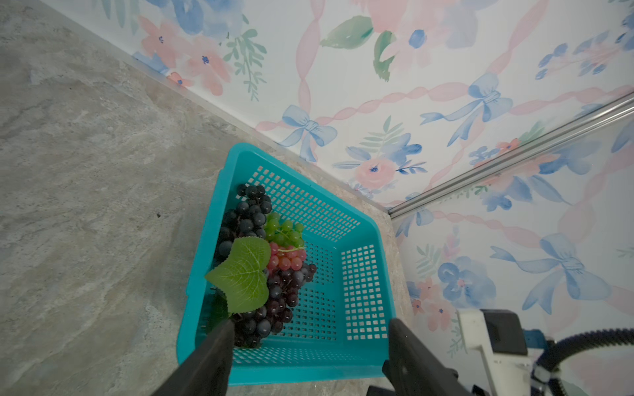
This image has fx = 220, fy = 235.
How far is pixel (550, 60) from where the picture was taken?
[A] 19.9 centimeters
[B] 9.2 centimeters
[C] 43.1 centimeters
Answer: [C] 43.1 centimeters
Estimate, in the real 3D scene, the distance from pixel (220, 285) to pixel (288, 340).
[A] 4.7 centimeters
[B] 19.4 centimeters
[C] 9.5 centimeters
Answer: [B] 19.4 centimeters
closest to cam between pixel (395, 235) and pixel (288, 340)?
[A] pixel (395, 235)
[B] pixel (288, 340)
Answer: [B] pixel (288, 340)
